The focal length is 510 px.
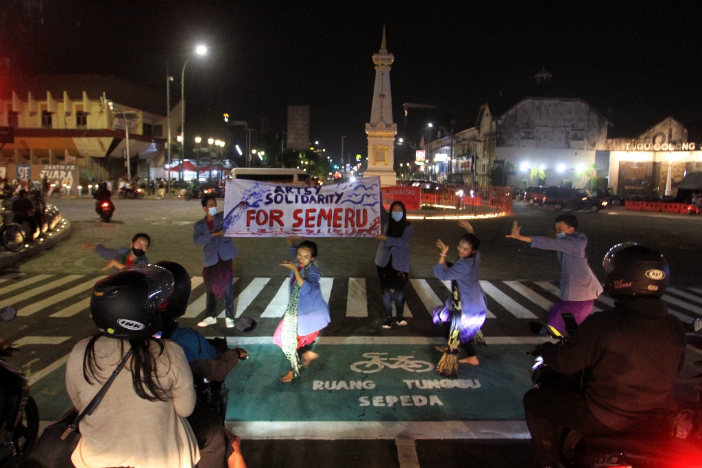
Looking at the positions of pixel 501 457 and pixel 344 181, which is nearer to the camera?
pixel 501 457

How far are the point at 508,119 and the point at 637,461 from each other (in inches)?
2210

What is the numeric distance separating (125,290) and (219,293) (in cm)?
505

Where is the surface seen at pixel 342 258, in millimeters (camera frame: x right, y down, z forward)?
(-230, 664, 13656)

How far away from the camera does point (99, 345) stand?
91.2 inches

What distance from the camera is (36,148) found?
45.5 m

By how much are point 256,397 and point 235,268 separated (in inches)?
292

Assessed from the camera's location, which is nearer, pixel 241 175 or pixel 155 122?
pixel 241 175

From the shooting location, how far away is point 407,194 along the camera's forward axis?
26734 mm

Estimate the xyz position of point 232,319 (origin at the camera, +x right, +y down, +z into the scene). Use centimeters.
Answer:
(-173, 125, 742)

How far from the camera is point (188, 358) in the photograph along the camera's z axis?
115 inches

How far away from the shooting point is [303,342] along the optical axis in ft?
17.8

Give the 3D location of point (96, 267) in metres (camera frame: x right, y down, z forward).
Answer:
(-6.05, 0.80, 12.07)

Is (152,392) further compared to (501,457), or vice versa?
(501,457)

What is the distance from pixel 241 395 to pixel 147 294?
3.16 meters

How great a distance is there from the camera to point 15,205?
13.4m

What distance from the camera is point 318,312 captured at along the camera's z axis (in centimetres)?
534

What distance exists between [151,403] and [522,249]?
1497 cm

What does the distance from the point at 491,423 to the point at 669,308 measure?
245 inches

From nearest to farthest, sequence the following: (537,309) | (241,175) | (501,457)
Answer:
(501,457), (537,309), (241,175)

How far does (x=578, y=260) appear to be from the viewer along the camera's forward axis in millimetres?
5305

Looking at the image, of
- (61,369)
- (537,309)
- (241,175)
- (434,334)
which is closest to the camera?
(61,369)

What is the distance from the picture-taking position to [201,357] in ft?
9.79
